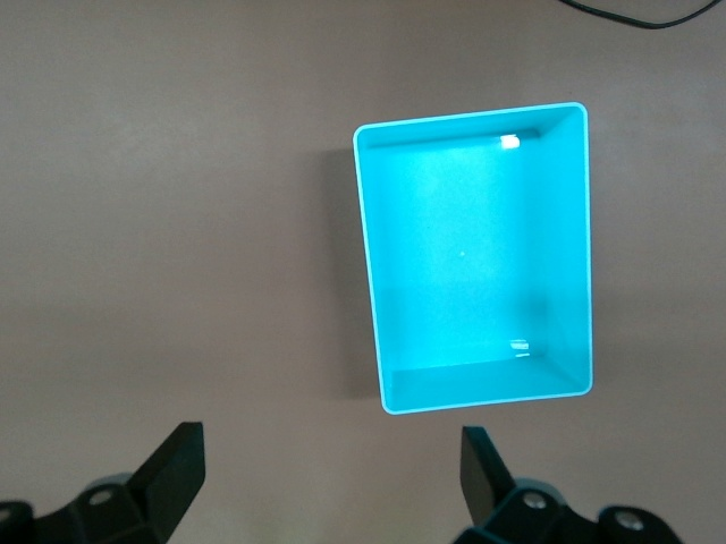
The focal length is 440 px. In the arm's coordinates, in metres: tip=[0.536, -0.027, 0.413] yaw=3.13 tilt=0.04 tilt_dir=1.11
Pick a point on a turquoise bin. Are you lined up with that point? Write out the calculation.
Turquoise bin: pixel (474, 198)
Going straight down, the gripper lands at: (359, 271)
Gap right in the picture ≈ 0.147 m
Gap up in the picture ≈ 0.094 m
Picture right, in the arm's axes = (cos(yaw), sin(yaw)) = (cos(3.13), sin(3.13)) = (-1.000, 0.012)
Picture up, in the arm's axes = (-sin(yaw), cos(yaw)) = (-0.012, -1.000)
Move = gap right × picture right + gap up × picture up = 0.147 × (-1.000, 0.012) + 0.094 × (-0.012, -1.000) = (-0.148, -0.092) m
New position = tip + move = (0.536, -0.027) + (-0.148, -0.092) = (0.388, -0.119) m
Distance to move = √((-0.148)² + (-0.092)²) = 0.174 m
Lined up (within 0.02 m)? 0.174 ≥ 0.02, so no
